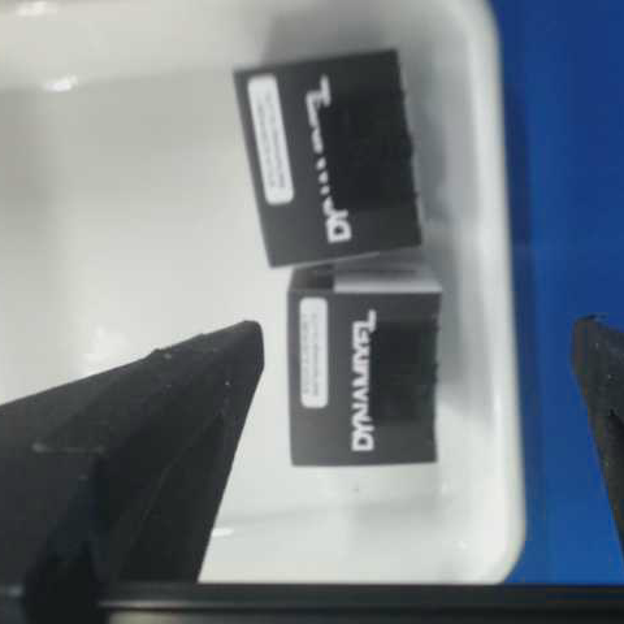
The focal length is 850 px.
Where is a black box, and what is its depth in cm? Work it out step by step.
Location: (326, 133)
Endpoints: (315, 61), (346, 257)
Apparent size = √((346 − 315)² + (257 − 61)²) = 198 px
True size ≈ 5.6 cm
Distance = focal length × true size ÷ apparent size = 850 × 5.6 ÷ 198 = 24.0 cm
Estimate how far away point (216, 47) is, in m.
0.283
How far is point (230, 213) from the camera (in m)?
0.302
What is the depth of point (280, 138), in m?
0.243
